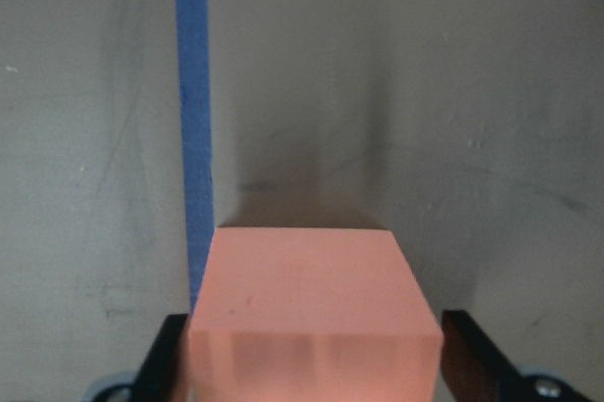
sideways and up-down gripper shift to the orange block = left 0.004 meters / up 0.024 meters
